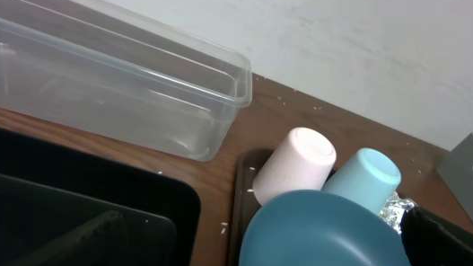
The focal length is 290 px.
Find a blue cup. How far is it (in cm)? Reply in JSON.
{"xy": [365, 181], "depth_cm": 31.5}
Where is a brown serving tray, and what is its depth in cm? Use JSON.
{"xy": [251, 161], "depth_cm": 37.5}
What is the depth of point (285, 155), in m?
0.305
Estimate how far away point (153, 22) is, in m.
0.369
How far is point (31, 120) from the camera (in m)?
0.289
